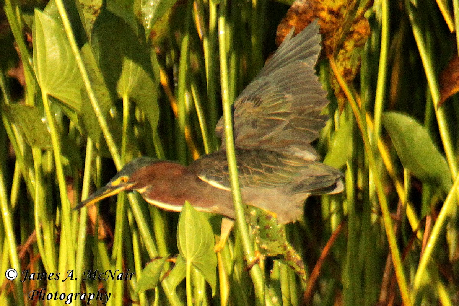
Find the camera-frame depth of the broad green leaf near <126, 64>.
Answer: 102.1 centimeters.
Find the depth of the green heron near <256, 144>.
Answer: 111.1 centimeters.
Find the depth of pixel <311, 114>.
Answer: 107.7 centimeters.
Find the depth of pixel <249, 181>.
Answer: 105.7 centimeters.
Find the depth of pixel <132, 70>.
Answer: 102.3 centimeters.
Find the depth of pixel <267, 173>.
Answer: 105.9 centimeters.
